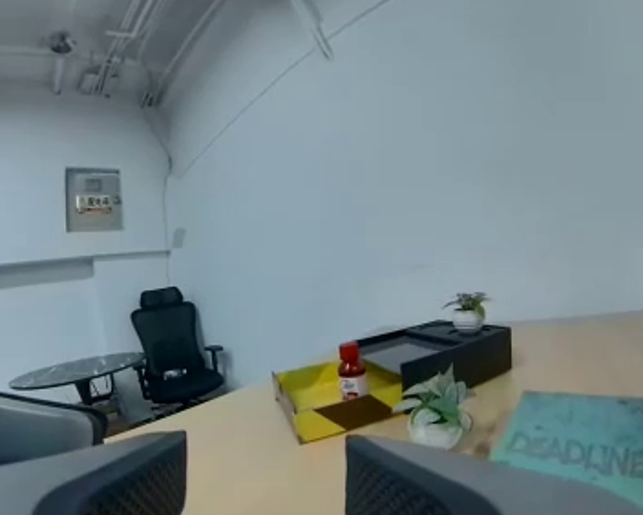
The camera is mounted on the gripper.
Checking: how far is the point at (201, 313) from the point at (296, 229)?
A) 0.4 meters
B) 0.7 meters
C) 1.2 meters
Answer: C
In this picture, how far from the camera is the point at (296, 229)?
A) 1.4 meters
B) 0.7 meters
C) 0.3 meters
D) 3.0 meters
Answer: A
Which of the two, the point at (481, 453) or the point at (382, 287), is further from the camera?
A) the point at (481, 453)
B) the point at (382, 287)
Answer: B
